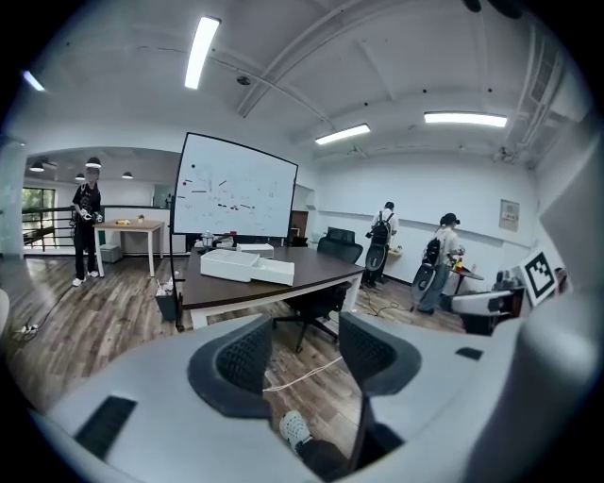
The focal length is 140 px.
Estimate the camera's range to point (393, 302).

2.084 m

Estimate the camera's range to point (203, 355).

0.040 m

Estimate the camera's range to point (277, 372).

0.854 m

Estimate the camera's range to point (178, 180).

0.846 m

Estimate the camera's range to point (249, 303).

0.548 m

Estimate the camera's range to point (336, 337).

1.218 m

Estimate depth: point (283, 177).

1.508 m

